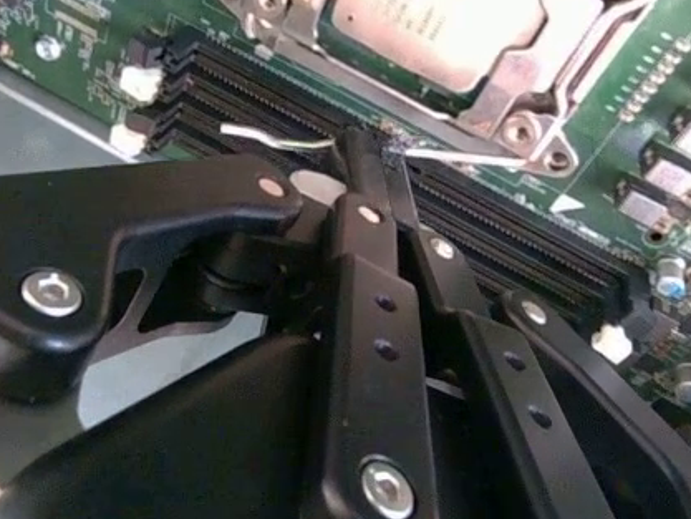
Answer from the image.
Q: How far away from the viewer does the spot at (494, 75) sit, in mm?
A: 150 mm.
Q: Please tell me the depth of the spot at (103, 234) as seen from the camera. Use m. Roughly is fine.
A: 0.08 m.
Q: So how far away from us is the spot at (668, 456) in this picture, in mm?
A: 97 mm.
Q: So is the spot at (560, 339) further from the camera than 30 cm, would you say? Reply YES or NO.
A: NO.
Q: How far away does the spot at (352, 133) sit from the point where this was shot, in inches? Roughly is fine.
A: 6 in.
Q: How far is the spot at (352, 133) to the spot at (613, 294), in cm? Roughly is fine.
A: 8 cm.
